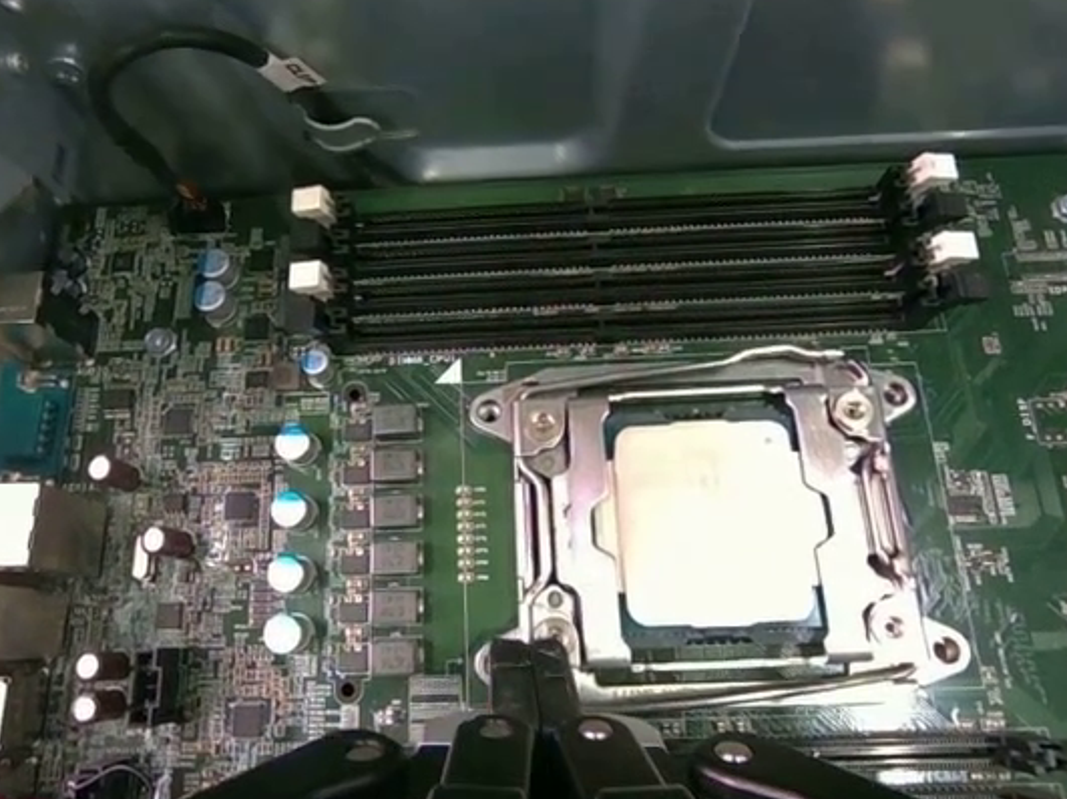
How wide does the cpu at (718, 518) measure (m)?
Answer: About 0.045m
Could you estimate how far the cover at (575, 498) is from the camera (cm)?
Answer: About 17.3cm
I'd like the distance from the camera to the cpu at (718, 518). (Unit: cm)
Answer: About 16.9cm
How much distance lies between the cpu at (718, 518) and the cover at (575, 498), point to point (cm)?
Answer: About 3.0cm
